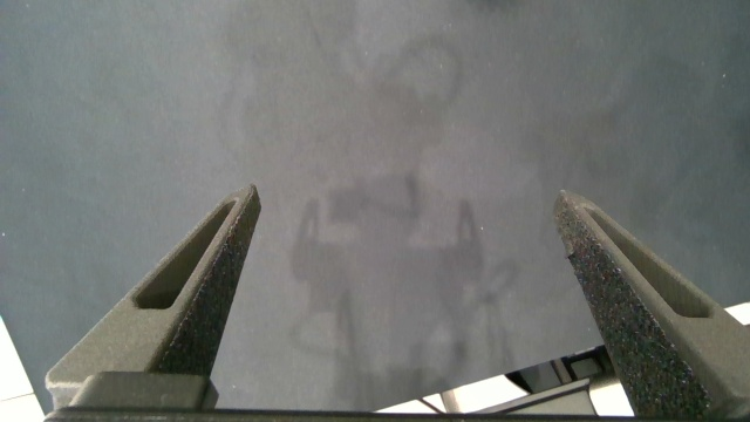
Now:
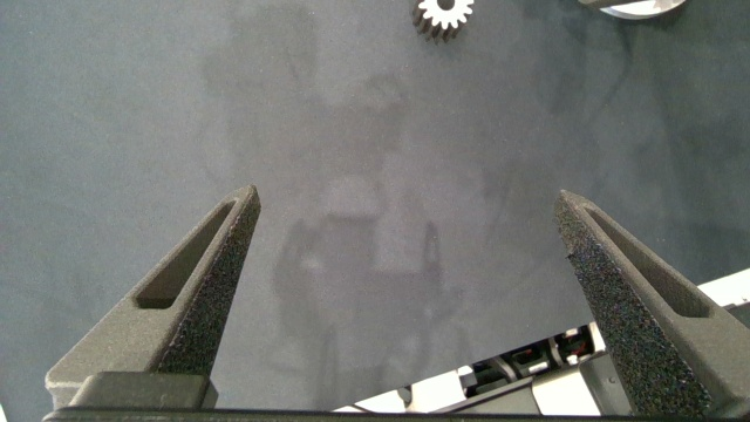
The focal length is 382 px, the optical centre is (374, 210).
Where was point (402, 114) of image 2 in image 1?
[445, 85]
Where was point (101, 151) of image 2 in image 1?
[111, 138]
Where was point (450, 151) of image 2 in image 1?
[502, 128]
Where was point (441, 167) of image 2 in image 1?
[490, 147]
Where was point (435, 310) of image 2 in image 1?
[481, 310]
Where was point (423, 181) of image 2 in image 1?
[469, 164]
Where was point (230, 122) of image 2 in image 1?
[247, 101]
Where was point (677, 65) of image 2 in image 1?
out of view
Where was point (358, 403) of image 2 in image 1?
[394, 408]
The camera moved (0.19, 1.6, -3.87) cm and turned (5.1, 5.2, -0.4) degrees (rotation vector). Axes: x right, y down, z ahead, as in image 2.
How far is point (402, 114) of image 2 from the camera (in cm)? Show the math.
Match in image 1: (445, 85)
Lens distortion: small
Without the rotation = (445, 85) rotated by (-5.1, -5.2, 0.4) degrees = (409, 123)
Disparity in y = 123 − 114 = 9 px, too small to triangulate
Depth ≈ 30.9 cm
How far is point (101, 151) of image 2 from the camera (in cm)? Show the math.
Match in image 1: (111, 138)
Lens distortion: small
Without the rotation = (111, 138) rotated by (-5.1, -5.2, 0.4) degrees = (61, 167)
Disparity in x = 61 − 101 = -40 px
Pixels from centre = 61 − 374 = -313 px
Depth = (focal length × move right − pixels from centre × move ahead) / disparity = (382 × 0.19 − (-313) × (-3.87)) / (-40) = (72.58 − 1211.31) / (-40) = -1138.73 / (-40) = 28.5 cm
